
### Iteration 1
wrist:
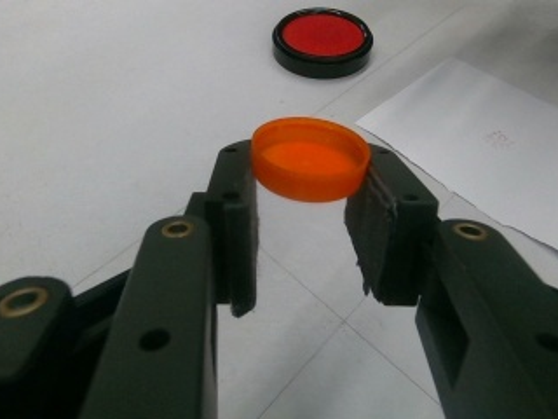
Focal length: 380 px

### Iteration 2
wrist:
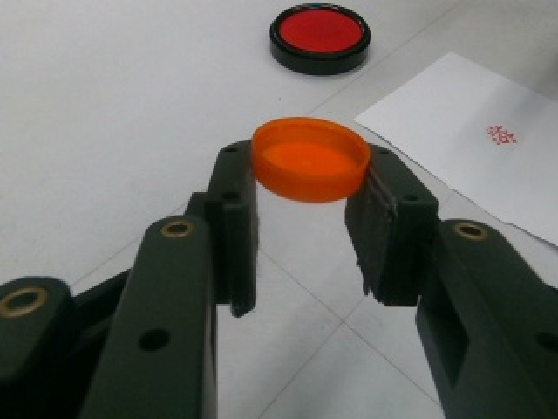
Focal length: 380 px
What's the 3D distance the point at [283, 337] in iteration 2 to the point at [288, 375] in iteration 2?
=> 1.4 cm
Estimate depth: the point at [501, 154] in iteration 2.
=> 20.7 cm
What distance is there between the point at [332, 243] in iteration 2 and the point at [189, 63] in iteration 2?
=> 16.3 cm
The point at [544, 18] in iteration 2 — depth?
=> 29.2 cm
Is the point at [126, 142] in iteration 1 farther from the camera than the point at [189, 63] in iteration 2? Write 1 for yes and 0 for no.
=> 0
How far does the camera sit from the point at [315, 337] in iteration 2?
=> 14.9 cm
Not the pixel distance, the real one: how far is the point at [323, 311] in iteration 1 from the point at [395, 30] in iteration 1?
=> 23.1 cm
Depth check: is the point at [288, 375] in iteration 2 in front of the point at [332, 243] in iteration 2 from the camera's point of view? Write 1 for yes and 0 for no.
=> 1
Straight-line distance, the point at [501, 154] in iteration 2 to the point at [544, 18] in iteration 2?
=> 16.8 cm
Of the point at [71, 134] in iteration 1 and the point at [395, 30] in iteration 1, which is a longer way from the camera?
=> The point at [395, 30] in iteration 1
